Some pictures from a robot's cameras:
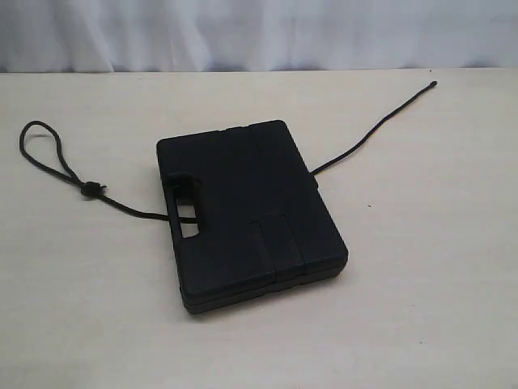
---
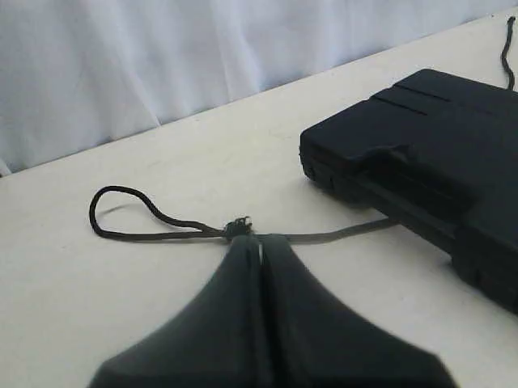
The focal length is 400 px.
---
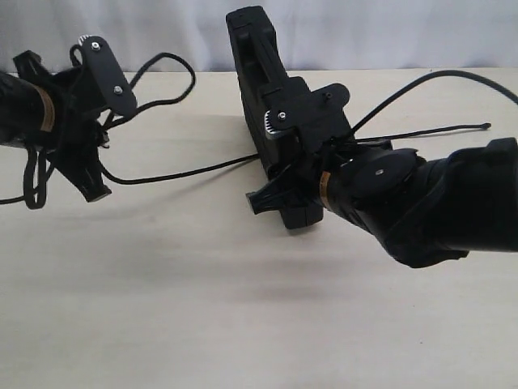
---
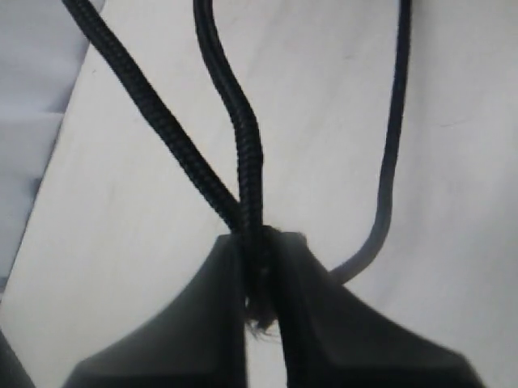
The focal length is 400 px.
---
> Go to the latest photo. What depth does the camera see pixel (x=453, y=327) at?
roughly 22.3 cm
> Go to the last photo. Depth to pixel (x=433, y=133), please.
roughly 23.4 cm
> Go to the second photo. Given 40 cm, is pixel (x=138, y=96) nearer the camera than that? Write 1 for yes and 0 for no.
0
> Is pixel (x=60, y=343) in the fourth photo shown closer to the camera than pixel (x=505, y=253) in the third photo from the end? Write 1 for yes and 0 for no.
0
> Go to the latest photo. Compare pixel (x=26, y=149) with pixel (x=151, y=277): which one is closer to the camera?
pixel (x=151, y=277)
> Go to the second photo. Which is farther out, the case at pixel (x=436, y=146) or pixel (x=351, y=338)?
the case at pixel (x=436, y=146)
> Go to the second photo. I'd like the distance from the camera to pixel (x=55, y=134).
roughly 61.4 cm
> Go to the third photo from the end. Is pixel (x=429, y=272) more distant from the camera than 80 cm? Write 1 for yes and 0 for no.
0
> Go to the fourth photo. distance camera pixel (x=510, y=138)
roughly 21.2 cm
